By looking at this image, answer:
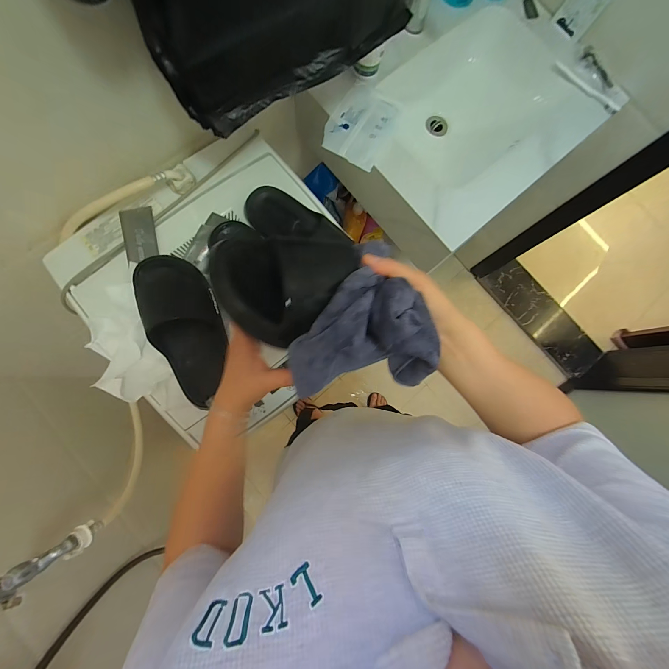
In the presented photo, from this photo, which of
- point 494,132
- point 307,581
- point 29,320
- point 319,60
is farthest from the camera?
point 494,132

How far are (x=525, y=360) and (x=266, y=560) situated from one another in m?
1.695

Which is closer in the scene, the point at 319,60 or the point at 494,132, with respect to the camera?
the point at 319,60

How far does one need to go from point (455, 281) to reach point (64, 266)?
5.080 ft

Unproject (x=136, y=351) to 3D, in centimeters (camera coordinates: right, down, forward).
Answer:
(-33.4, 2.9, 49.7)

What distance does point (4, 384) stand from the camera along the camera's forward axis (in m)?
0.647

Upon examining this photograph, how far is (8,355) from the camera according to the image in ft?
2.083

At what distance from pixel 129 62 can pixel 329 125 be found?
0.348 m

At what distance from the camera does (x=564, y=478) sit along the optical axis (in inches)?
8.60

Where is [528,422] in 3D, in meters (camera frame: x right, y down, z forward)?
(0.220, 0.100, 0.335)

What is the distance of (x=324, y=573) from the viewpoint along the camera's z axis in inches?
7.54

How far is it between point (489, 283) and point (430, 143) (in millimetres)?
983

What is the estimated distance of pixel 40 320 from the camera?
0.664 metres

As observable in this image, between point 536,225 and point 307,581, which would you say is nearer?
point 307,581

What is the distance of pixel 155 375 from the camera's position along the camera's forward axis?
1.702 ft

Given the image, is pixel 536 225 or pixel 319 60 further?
pixel 536 225

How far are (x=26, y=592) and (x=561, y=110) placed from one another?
141.5cm

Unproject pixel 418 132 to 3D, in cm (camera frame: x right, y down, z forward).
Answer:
(22.9, -55.4, 80.9)

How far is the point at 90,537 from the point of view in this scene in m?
0.512

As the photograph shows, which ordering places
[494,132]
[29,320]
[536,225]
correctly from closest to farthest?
[29,320], [494,132], [536,225]

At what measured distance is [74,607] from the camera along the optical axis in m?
0.525

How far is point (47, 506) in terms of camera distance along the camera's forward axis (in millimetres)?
664

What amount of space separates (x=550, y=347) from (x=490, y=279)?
483 millimetres
